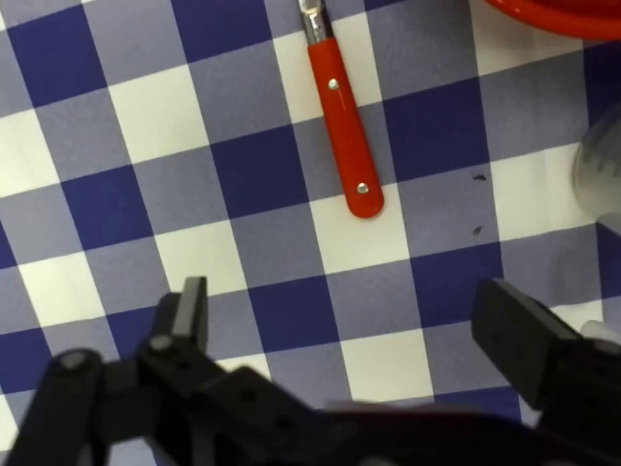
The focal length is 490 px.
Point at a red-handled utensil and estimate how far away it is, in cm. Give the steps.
Position in the image: (345, 126)
Endpoints: (323, 112), (355, 103)
Size in pixels = sqrt((355 - 323)**2 + (112 - 103)**2) = 33 px
Physical size ~ 1.6 cm
Depth = focal length * physical size / size in pixels = 490 * 1.6 / 33 = 23.8 cm
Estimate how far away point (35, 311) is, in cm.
29.7
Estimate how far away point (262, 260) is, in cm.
26.6
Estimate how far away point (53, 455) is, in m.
0.083
